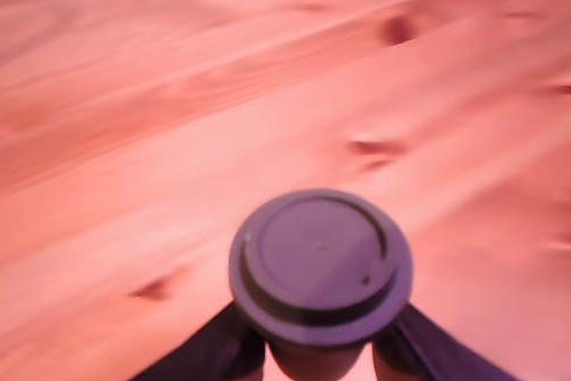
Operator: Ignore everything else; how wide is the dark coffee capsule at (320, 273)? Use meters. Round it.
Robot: Roughly 0.03m.
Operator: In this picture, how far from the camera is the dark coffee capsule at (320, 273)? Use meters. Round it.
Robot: Maybe 0.09m.
